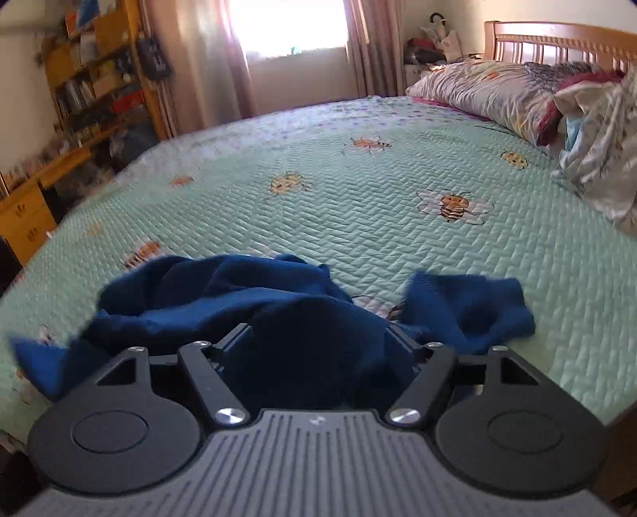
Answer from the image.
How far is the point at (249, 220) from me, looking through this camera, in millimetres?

approximately 541 mm

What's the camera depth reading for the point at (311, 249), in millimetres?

approximately 440 mm

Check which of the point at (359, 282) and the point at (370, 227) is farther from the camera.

the point at (370, 227)

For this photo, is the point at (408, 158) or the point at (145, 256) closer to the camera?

the point at (145, 256)

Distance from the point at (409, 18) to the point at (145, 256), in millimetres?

approximately 2645 mm

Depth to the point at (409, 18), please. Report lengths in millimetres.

approximately 1803 mm

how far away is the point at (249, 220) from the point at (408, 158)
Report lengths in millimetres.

approximately 416 mm

